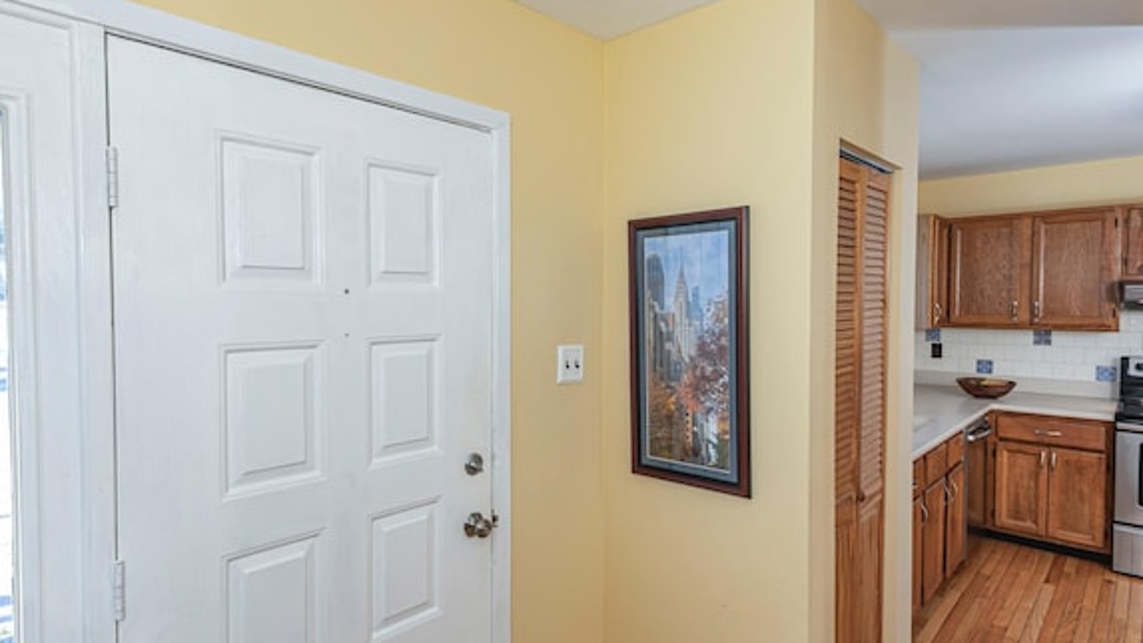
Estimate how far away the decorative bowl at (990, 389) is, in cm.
422.3
